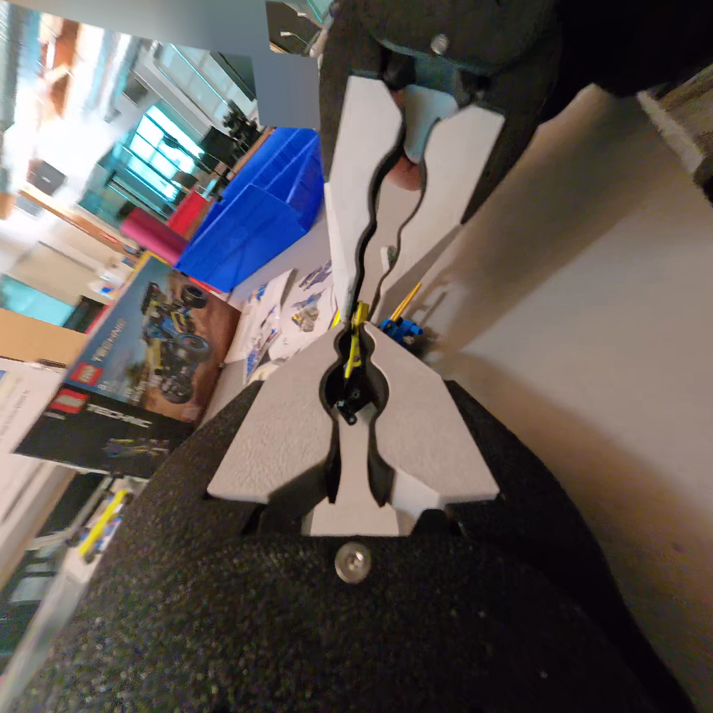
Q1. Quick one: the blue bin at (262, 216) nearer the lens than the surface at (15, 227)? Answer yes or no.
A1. yes

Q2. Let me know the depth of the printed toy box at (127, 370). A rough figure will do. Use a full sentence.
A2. The camera sees the printed toy box at (127, 370) at a depth of 338 mm.

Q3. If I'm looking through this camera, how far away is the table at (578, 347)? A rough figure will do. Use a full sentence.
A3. The depth of the table at (578, 347) is 137 mm.

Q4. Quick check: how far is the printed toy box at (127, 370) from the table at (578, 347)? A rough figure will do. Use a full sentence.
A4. Taking depth into account, the printed toy box at (127, 370) and the table at (578, 347) are 413 mm apart.

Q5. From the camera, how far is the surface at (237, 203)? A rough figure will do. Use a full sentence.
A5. The camera depth at the surface at (237, 203) is 426 mm.

